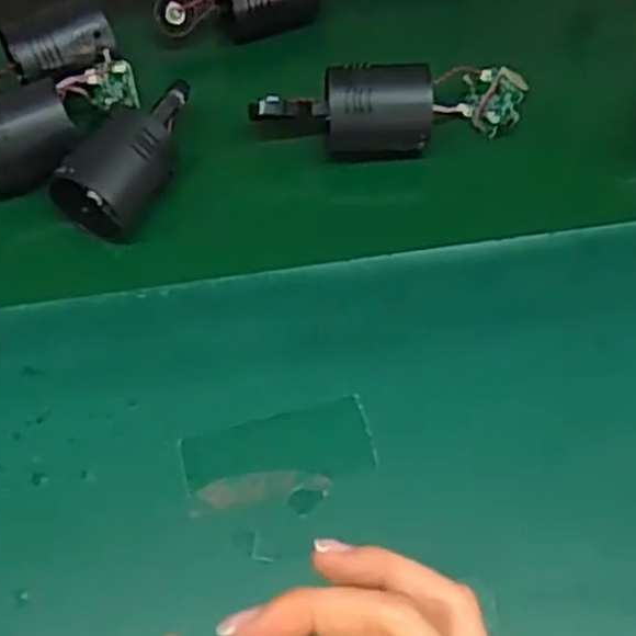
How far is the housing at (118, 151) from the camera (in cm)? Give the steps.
Edge pixels: (181, 79), (82, 227)
Physical span ≈ 11.3 cm
Apparent span = √((181 − 82)² + (227 − 79)²) = 178 px
Focal length ≈ 860 px
Distance = focal length × physical span / apparent span = 860 × 11.3 / 178 = 54.6 cm
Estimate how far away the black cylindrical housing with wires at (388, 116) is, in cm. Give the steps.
Edge pixels: (249, 111), (520, 111)
Physical span ≈ 17.8 cm
Apparent span = 520 − 249 = 271 px
Distance = focal length × physical span / apparent span = 860 × 17.8 / 271 = 56.5 cm
